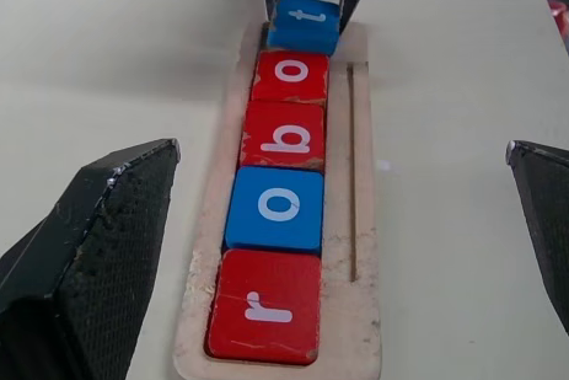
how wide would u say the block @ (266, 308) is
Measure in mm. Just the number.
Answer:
30
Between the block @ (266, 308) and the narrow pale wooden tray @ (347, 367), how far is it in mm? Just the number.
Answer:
28
